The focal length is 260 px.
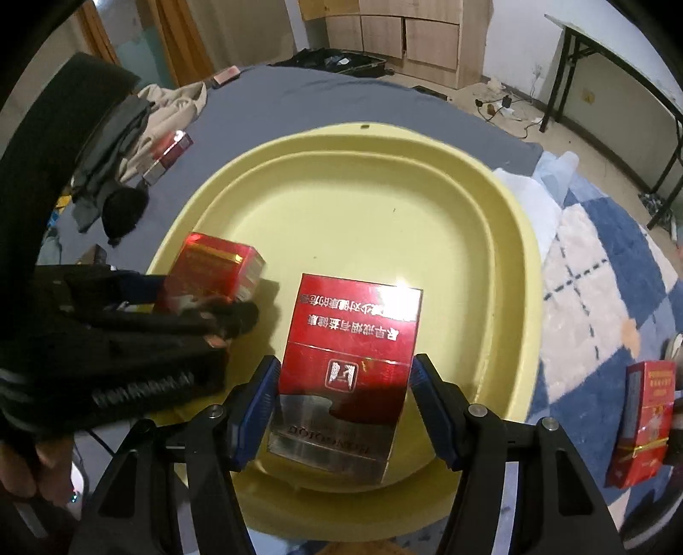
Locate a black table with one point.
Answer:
(619,56)

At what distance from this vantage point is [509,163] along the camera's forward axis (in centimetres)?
19.0

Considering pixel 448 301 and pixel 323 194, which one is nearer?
pixel 448 301

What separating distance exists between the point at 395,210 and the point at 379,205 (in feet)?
0.042

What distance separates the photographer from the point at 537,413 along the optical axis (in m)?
0.115

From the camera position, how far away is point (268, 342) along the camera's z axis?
161 millimetres

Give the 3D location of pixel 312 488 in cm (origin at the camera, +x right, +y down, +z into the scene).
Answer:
(-1.8, 10.8, 11.4)

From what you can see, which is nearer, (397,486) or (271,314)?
(397,486)

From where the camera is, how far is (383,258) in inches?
6.73

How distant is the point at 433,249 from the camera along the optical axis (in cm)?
16.1

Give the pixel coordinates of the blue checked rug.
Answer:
(598, 299)

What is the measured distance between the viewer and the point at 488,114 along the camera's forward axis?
0.992 meters

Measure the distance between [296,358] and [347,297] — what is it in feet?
0.114

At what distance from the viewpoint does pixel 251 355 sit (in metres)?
0.158

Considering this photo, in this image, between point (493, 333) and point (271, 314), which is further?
point (271, 314)

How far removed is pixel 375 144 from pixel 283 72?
364 millimetres

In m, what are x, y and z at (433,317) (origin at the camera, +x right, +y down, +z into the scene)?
(0.052, 0.015, 0.150)

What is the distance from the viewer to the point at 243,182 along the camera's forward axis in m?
0.196

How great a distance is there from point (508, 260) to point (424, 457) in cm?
11.4
